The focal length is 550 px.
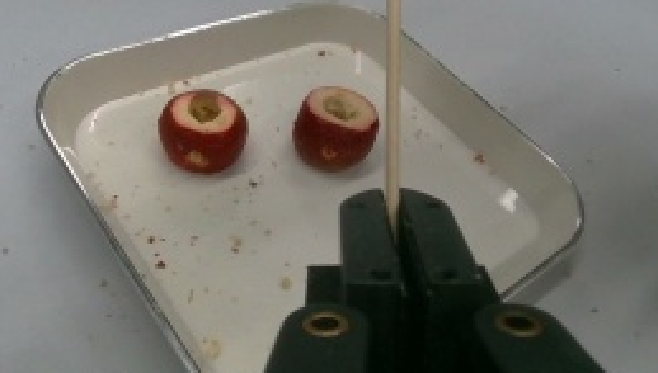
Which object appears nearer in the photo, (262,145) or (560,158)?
(262,145)

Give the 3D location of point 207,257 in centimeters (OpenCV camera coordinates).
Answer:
(-3.7, 2.2, 16.9)

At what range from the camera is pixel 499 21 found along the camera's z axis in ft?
1.008

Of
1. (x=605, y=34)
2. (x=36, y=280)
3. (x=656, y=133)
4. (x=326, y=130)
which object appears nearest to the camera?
(x=36, y=280)

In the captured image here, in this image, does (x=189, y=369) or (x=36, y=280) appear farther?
(x=36, y=280)

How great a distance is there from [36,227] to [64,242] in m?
0.010

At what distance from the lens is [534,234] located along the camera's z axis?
0.662 feet

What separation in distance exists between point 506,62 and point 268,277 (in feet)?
0.597

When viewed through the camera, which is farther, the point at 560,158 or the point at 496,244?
the point at 560,158

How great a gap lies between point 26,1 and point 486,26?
224mm

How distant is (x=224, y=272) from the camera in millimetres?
167

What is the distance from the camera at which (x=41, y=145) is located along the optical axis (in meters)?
0.190

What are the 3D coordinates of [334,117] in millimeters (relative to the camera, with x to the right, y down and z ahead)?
(2, -24, 192)

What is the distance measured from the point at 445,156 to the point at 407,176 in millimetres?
22

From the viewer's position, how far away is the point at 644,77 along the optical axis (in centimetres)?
29.8

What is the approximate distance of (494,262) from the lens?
19.0cm

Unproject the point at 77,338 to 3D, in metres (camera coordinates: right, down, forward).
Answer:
(-0.068, 0.041, 0.148)

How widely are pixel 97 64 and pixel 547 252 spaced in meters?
0.172

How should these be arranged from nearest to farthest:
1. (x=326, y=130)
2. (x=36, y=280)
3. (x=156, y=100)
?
(x=36, y=280) → (x=326, y=130) → (x=156, y=100)

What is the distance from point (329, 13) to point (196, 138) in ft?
0.340

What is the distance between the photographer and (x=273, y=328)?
158mm

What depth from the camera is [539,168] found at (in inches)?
8.22

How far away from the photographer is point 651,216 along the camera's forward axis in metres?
0.226
